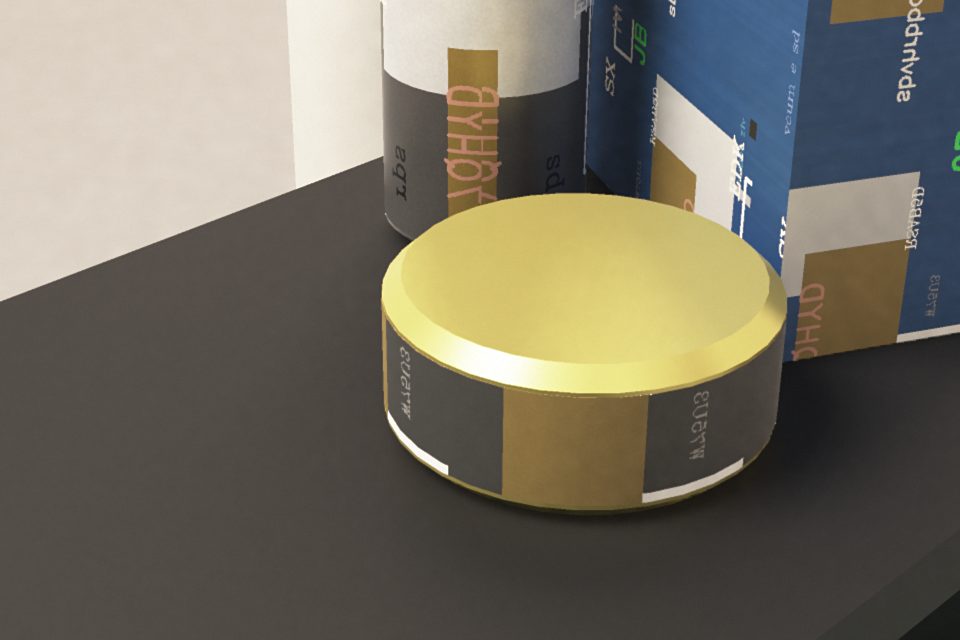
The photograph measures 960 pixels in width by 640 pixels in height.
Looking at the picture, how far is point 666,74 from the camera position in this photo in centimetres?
43.6

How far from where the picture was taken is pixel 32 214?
3366 mm

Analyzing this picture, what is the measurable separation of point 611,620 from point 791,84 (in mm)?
124

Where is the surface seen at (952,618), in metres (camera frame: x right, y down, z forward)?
(0.182, 0.115, 0.679)

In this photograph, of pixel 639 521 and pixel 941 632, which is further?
pixel 941 632

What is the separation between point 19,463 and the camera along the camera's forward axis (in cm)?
36.6

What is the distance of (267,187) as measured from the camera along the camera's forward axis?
11.415ft

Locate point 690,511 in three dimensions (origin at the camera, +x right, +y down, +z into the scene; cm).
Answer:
(4.2, 3.8, 35.3)

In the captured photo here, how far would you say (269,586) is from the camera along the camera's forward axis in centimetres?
33.1

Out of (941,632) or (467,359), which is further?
(941,632)

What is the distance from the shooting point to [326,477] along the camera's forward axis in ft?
1.190

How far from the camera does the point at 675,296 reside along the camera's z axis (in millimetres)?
358

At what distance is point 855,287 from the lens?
400mm

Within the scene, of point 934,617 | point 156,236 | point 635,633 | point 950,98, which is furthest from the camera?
point 156,236

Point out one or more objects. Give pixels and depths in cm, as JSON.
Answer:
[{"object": "can", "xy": [582, 352], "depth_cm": 33.8}]

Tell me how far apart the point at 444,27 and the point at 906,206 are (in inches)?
4.53

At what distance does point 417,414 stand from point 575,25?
4.70 inches

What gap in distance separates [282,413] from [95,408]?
0.041 metres
